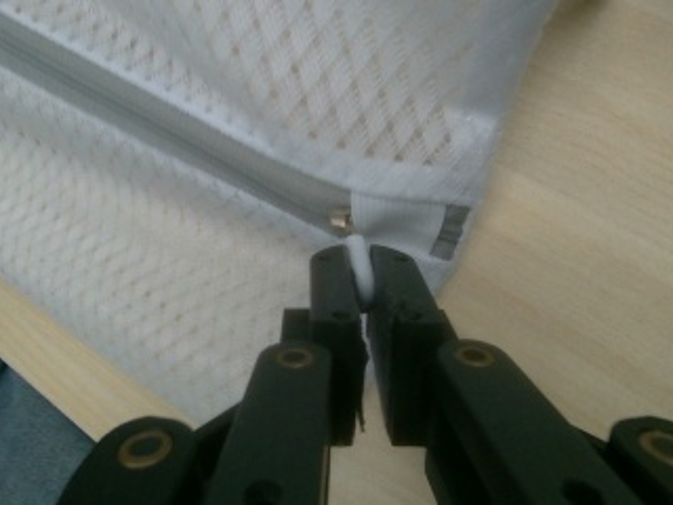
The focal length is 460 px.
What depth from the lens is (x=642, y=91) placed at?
0.402 ft

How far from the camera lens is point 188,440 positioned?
5.6cm

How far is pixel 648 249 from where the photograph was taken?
0.405 feet

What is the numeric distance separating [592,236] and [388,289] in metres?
0.073

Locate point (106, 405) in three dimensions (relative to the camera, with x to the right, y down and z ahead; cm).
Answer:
(-8.8, 5.8, 17.0)

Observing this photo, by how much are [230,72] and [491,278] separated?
0.100 m

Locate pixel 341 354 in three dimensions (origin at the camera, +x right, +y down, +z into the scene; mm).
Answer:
(1, 17, 78)

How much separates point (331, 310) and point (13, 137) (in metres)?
0.166

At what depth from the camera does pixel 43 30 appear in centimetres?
16.0

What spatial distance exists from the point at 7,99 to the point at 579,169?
200 millimetres

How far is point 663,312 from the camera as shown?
0.123 meters

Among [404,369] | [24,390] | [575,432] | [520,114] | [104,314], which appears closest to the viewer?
[575,432]

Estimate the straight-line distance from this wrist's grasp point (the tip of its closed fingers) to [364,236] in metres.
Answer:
0.021

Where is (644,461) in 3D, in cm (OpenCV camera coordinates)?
(3.6, 2.4, 5.5)

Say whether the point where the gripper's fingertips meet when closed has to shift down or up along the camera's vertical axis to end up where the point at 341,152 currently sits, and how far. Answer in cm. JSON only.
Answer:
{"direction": "up", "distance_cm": 3.4}

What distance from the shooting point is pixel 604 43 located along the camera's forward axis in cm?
12.4

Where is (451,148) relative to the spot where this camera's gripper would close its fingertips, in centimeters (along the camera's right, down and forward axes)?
(2.4, -3.2, 0.1)

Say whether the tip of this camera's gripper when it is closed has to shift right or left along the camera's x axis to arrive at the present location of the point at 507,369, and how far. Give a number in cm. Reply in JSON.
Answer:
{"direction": "right", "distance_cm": 2.1}

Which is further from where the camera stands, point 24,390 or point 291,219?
point 24,390

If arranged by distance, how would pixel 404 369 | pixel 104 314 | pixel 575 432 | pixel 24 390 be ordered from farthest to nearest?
pixel 24 390, pixel 104 314, pixel 404 369, pixel 575 432

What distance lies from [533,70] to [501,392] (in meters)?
0.095

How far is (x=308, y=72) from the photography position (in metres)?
0.125

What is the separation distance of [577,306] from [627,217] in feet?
0.088

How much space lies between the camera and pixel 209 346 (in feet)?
0.515

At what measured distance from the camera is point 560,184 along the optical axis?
128 mm

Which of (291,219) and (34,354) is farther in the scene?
(34,354)
